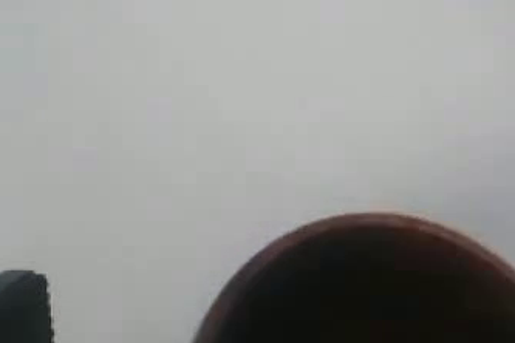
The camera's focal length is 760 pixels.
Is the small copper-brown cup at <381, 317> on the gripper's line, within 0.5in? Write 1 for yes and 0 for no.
0
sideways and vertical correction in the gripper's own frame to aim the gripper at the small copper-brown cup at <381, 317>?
Right: 0.7cm / down: 2.6cm.
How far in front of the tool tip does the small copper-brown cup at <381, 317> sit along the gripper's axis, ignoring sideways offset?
Approx. 3.6cm.
